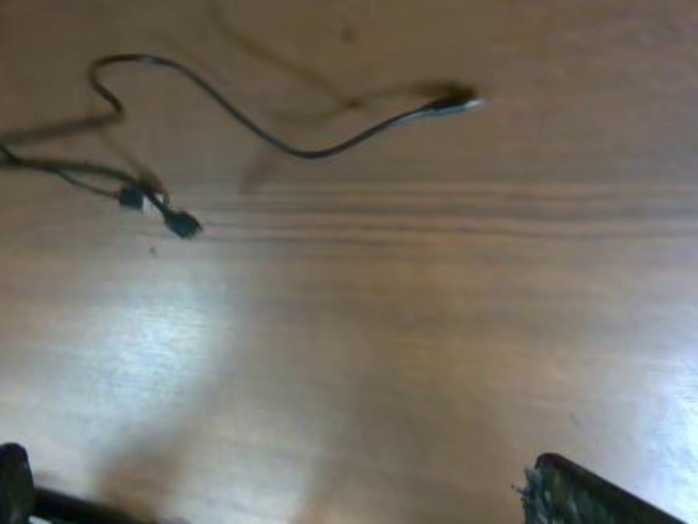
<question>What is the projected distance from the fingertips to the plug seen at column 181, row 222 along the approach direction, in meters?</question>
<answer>0.274 m</answer>
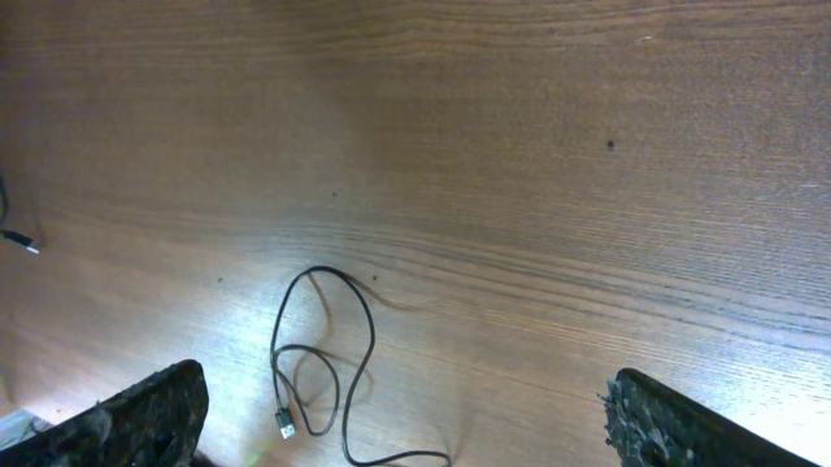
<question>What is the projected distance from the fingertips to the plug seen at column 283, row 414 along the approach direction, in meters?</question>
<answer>0.246 m</answer>
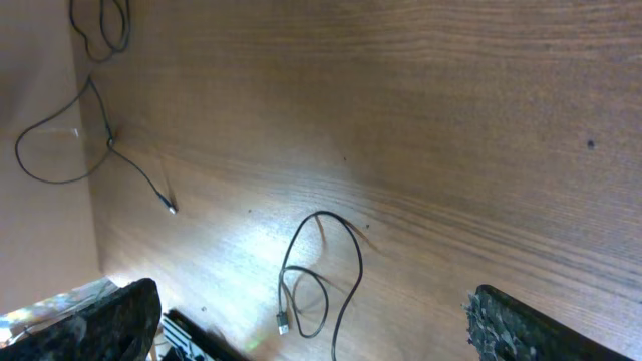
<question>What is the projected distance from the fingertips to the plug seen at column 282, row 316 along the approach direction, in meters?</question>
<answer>0.265 m</answer>
